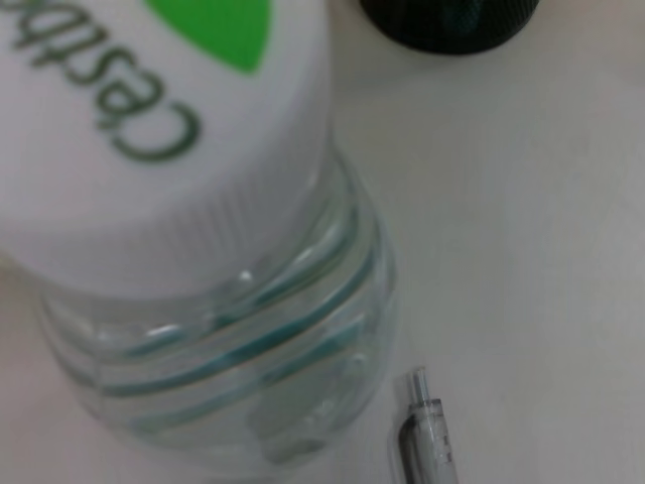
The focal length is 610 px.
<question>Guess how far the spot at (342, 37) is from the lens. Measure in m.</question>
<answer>0.259m</answer>
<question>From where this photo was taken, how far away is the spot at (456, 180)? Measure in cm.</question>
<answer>23.7cm</answer>
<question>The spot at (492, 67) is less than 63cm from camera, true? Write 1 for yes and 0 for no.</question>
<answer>1</answer>
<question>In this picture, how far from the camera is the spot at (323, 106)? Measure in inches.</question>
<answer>9.6in</answer>
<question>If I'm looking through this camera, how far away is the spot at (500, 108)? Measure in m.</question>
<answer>0.248m</answer>
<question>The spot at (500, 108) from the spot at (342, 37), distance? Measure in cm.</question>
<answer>7.2cm</answer>
